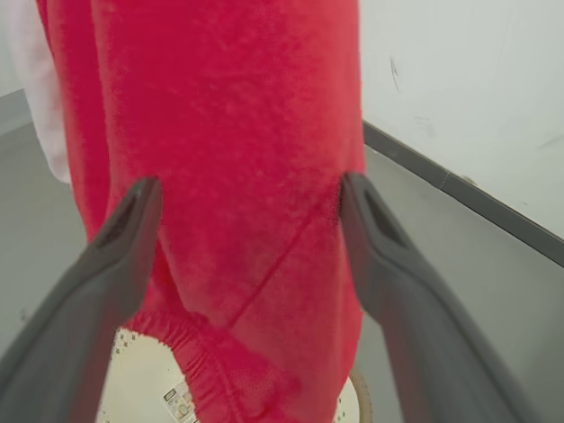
### So how far away from us is point <35, 256> in this picture (inches)?
~26.3in

### Distance of point <526, 11> from the lens (inches)?
~23.2in

### Along the viewing direction, how far away is point <534, 20> (inches)?
~23.2in

### If you measured from the camera, how much farther would point <527, 10> be than point <216, 387> (inches)?
~17.5in

### Looking at this photo, what's the depth of point <555, 144> (inches)?
~25.4in

### 50in — is point <486, 175> closer than that to the camera?
yes

